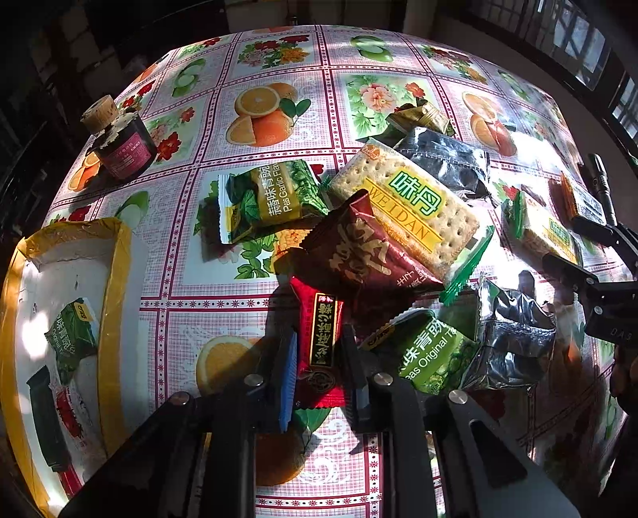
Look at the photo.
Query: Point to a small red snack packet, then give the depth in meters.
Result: x=319, y=350, 0.113 m
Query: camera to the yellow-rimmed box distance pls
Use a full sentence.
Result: Relative to the camera, the yellow-rimmed box sits at a depth of 0.107 m.
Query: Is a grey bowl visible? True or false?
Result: false
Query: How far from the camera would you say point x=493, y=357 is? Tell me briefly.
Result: The camera is separated from point x=493, y=357 by 0.101 m.
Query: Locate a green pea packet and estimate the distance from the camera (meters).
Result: x=266, y=199, 0.144 m
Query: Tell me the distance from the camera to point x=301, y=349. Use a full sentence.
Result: The distance from the camera to point x=301, y=349 comes out to 0.113 m.
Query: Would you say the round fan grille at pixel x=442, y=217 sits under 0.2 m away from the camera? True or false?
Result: There isn't a round fan grille in this view.
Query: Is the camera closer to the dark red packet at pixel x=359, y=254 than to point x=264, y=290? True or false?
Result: true
